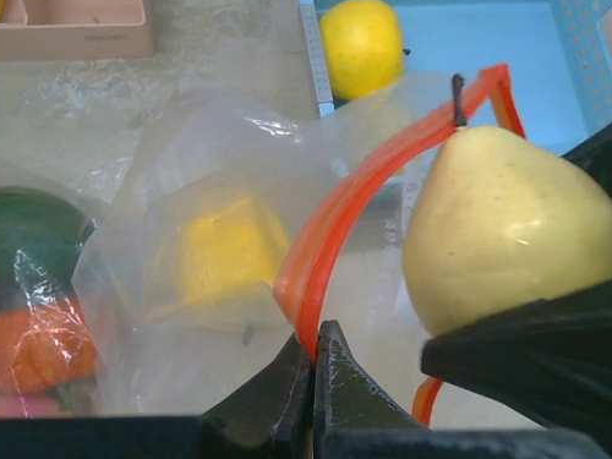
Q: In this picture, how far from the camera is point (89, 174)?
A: about 39.2 cm
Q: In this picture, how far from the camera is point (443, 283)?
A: about 14.5 cm
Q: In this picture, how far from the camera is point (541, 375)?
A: about 12.9 cm
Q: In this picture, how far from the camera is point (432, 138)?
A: about 16.3 cm
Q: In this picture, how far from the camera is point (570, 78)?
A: about 46.1 cm
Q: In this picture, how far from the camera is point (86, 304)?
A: about 31.8 cm
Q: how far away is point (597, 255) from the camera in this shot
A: about 13.1 cm
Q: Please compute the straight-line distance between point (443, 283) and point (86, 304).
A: about 25.6 cm
